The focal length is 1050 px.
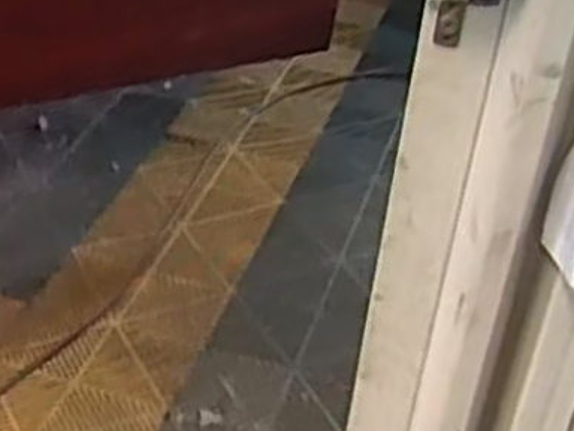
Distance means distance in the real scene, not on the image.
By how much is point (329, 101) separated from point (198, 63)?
419 millimetres

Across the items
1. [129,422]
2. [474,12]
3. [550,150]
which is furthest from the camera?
[129,422]

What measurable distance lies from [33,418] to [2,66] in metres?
0.923

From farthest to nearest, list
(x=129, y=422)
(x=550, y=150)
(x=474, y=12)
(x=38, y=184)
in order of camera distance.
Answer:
(x=38, y=184) > (x=129, y=422) > (x=550, y=150) > (x=474, y=12)

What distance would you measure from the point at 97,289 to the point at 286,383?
431 millimetres

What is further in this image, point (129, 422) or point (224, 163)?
point (224, 163)

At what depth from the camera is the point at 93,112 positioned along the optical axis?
8.100ft

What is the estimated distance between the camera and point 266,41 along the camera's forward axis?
7.143 feet

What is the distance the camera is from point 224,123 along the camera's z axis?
8.334 ft

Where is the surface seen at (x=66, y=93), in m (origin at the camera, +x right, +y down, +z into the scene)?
(-0.517, -0.286, 2.434)

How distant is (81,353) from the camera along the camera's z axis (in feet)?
6.434

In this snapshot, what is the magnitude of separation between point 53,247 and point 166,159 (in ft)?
1.411

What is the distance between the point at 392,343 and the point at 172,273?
113.3cm

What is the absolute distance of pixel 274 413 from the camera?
1909 millimetres

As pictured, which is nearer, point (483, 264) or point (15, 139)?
point (483, 264)

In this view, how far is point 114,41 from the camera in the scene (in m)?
2.329

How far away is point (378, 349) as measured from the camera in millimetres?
1048

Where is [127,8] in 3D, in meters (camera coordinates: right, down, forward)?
(-0.348, -0.453, 2.273)

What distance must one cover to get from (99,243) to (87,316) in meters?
0.200

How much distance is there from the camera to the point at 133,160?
96.28 inches

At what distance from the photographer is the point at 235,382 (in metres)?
1.954

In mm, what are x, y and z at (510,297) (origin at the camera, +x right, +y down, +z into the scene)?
(213, 78, 1018)

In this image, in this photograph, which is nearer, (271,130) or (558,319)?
(558,319)
